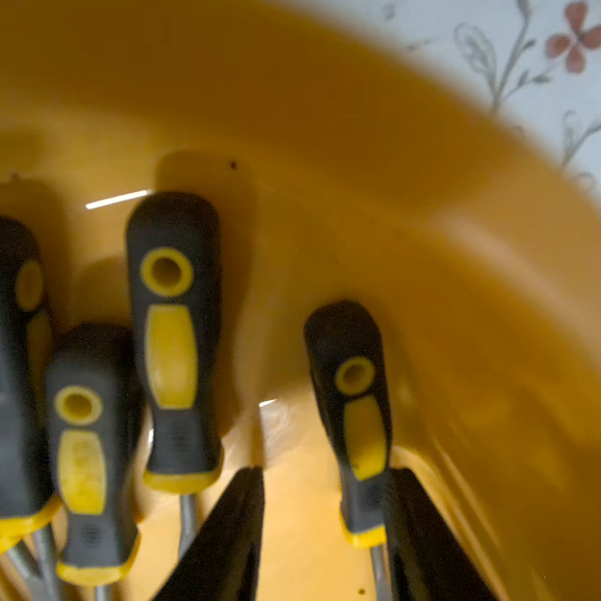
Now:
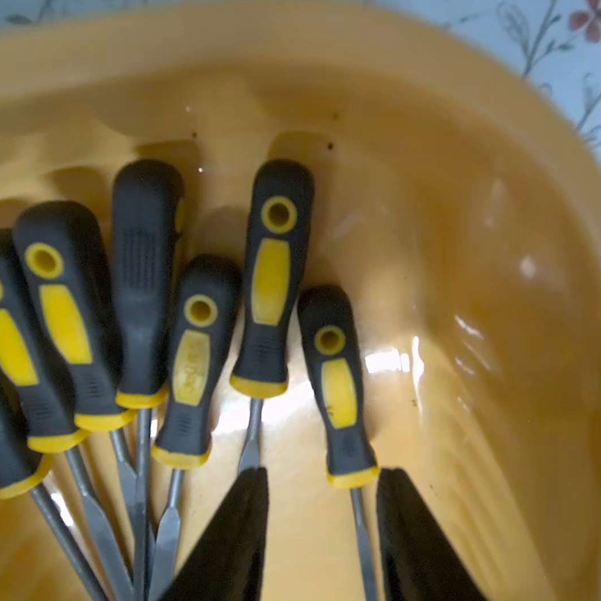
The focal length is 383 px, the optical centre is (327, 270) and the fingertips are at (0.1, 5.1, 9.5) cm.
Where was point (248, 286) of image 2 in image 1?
[143, 364]
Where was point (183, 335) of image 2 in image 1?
[61, 437]
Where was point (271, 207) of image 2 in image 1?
[153, 263]
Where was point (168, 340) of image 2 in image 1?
[46, 443]
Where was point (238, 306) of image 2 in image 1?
[138, 386]
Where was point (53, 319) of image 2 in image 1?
out of view
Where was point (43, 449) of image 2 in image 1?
out of view
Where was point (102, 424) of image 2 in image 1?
out of view
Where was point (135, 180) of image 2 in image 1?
out of view
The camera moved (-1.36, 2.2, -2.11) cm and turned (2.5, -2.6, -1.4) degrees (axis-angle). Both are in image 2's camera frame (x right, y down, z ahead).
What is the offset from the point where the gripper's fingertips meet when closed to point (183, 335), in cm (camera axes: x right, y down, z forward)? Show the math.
In image 1: (61, 437)
Lens distortion: small
With the camera's turn undone = (61, 437) rotated by (-2.5, 2.6, 1.4) degrees = (77, 446)
Disparity in y = 446 - 335 = 111 px
Pixels from centre = 446 - 270 = 176 px
Depth = (focal length × move down - pixels from centre × move ahead) / disparity = (383 × 2.2 - 176 × (-2.11)) / 111 = (842.6 - (-371.36)) / 111 = 1213.96 / 111 = 10.9 cm
Right of the camera = (x - centre x) × depth / focal length = (183 - 327) × 10.9 / 383 = -4.1 cm
Down from the camera = (y - centre y) × depth / focal length = (335 - 270) × 10.9 / 383 = 1.8 cm
Offset = (right, down, depth) - fingertips = (-4.1, 1.8, 10.9) - (0.1, 5.1, 9.5) = (-4.2, -3.3, 1.4) cm
Would the fingertips close on that exact spot? no
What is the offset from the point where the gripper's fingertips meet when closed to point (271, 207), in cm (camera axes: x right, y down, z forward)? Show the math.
In image 1: (153, 263)
Lens distortion: small
With the camera's turn undone = (153, 263) rotated by (-2.5, 2.6, 1.4) degrees = (174, 276)
Disparity in x = 174 - 271 = -97 px
Pixels from centre = 174 - 327 = -153 px
Depth = (focal length × move right - pixels from centre × move ahead) / disparity = (383 × (-1.36) - (-153) × (-2.11)) / (-97) = (-520.88 - 322.83) / (-97) = -843.71 / (-97) = 8.7 cm
Right of the camera = (x - centre x) × depth / focal length = (271 - 327) × 8.7 / 383 = -1.3 cm
Down from the camera = (y - centre y) × depth / focal length = (207 - 270) × 8.7 / 383 = -1.4 cm
Offset = (right, down, depth) - fingertips = (-1.3, -1.4, 8.7) - (0.1, 5.1, 9.5) = (-1.4, -6.5, -0.8) cm
Would the fingertips close on that exact spot? no
